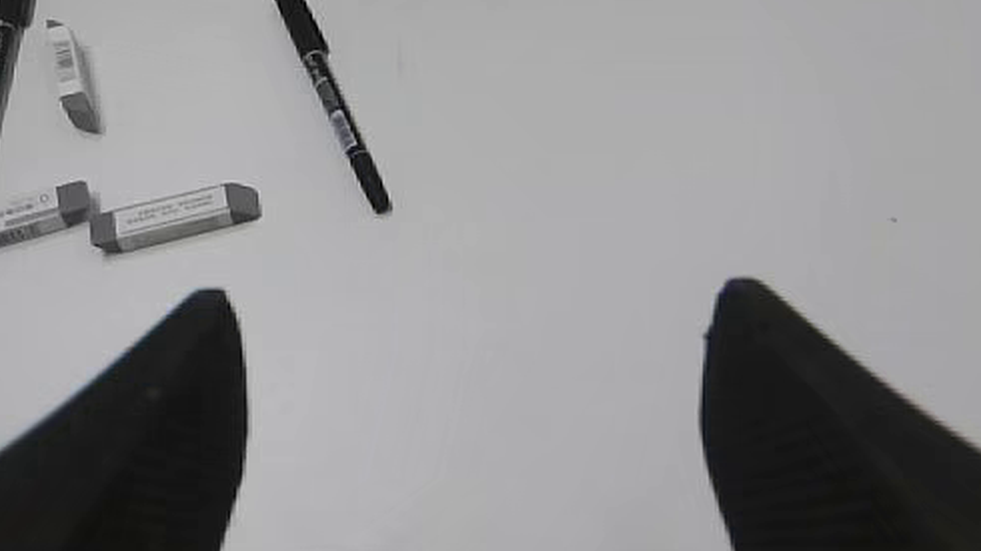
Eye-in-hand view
(1) If this photo were rotated 180 degrees, which side would the eraser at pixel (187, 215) be on, right or left?
Solution: right
(2) To reach the eraser from the image centre, should the gripper move towards or away from the image's left edge?
Solution: towards
